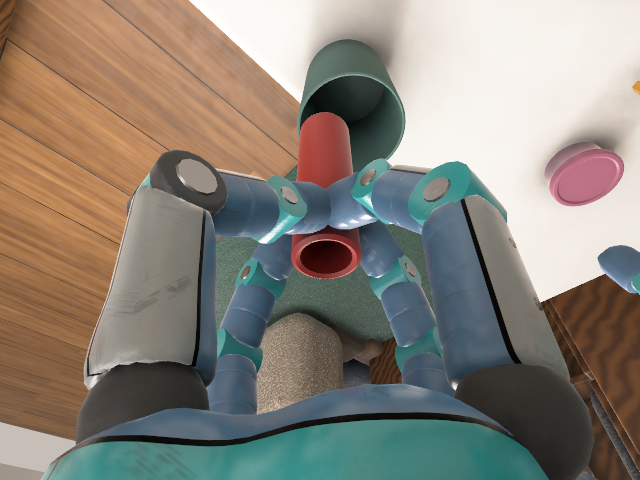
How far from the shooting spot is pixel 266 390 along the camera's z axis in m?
1.501

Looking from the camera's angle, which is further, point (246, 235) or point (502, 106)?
point (502, 106)

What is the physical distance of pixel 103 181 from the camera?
4.343ft

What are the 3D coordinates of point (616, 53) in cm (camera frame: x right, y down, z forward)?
(29.6, -18.6, 35.8)

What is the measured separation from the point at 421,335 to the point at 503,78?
36.7 centimetres

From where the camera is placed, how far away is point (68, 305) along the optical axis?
183.2 cm

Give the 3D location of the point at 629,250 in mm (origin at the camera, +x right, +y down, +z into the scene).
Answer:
(134, 5, 156)

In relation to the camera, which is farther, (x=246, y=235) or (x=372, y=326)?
(x=372, y=326)

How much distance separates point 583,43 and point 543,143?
107mm

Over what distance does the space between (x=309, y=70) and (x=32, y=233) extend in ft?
5.476

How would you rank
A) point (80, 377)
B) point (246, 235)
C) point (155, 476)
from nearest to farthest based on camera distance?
point (155, 476)
point (246, 235)
point (80, 377)

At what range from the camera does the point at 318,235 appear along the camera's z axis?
114 mm

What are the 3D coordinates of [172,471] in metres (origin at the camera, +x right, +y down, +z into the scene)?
(-0.014, 0.022, 0.034)

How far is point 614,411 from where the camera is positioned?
68.8cm

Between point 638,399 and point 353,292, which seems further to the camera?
point 353,292

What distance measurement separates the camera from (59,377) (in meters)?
2.356

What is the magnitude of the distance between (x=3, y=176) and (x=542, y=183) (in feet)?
5.534

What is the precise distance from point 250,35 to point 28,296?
2.051 m

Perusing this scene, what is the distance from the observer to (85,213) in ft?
4.680

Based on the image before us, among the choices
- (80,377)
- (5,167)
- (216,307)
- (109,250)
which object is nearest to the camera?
(5,167)

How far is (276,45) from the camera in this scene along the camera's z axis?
358mm

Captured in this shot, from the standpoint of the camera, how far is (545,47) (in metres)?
0.356

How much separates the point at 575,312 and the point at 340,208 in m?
0.932
